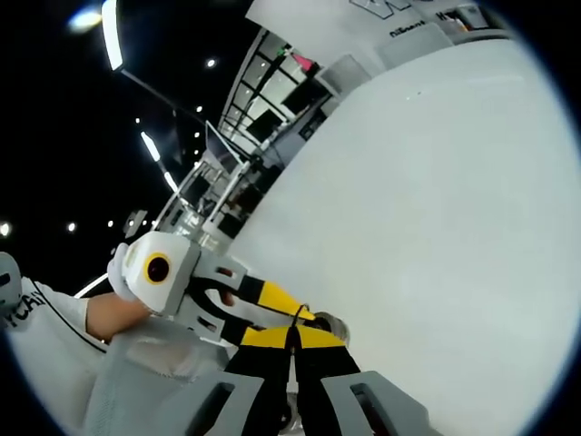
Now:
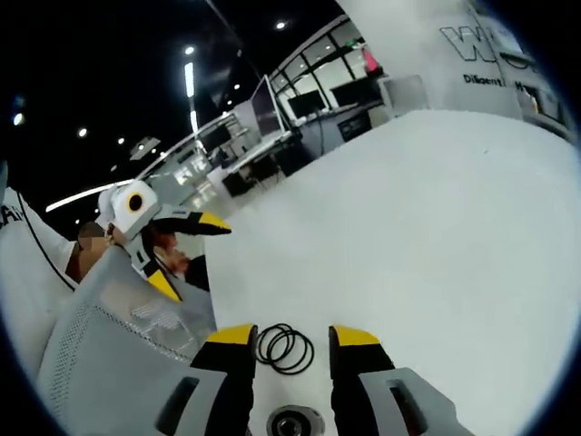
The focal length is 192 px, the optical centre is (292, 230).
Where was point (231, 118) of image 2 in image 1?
[204, 166]
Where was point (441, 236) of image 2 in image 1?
[386, 195]
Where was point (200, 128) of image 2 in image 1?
[179, 186]
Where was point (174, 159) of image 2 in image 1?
[167, 223]
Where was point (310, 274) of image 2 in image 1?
[284, 279]
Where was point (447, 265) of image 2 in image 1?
[395, 220]
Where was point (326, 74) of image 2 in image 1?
[272, 91]
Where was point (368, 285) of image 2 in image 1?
[327, 270]
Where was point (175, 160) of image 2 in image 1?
[168, 223]
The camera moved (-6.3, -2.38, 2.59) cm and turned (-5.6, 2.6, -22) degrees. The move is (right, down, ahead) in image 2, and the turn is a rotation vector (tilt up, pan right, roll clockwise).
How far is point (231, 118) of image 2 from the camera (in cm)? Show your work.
Same point in image 1: (204, 166)
Lens distortion: too large to triangulate
Estimated depth ≈ 447.3 cm
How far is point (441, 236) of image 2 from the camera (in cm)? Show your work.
Same point in image 1: (386, 195)
Lens distortion: too large to triangulate
Estimated depth ≈ 17.1 cm
